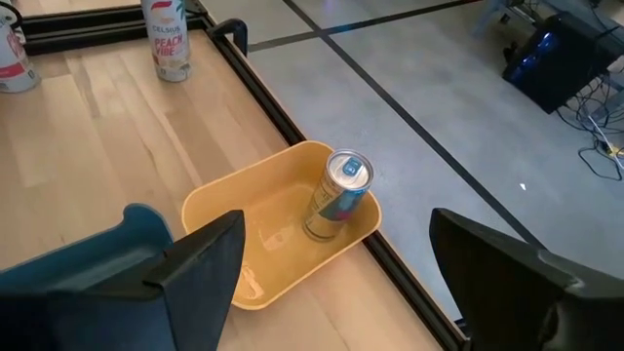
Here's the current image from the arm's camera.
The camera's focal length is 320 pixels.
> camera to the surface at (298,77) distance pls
192.2 cm
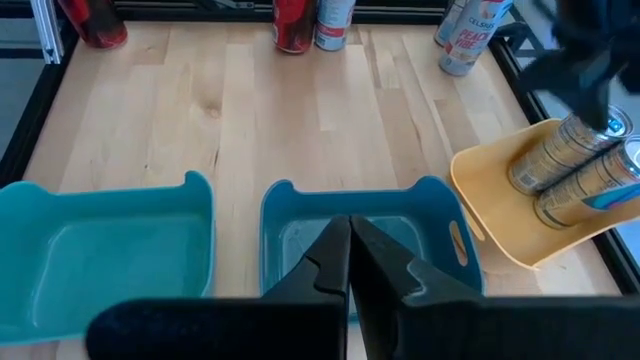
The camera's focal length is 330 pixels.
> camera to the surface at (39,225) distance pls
34.0 cm
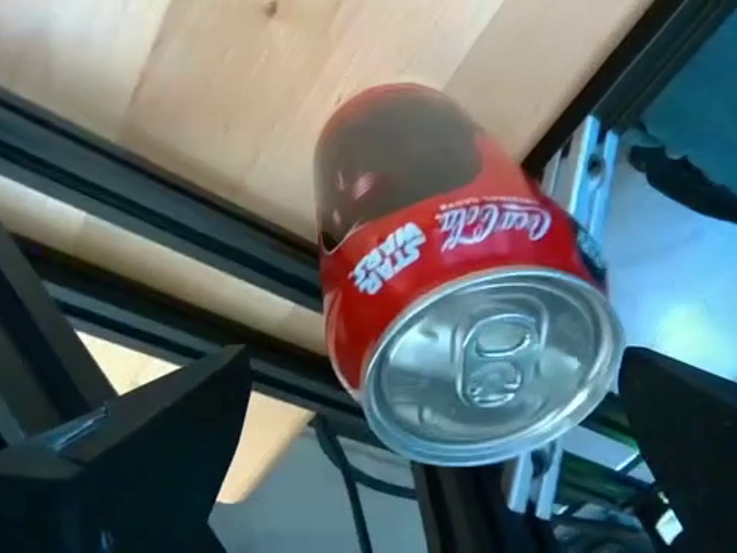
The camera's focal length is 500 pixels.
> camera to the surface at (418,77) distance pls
18.3 cm
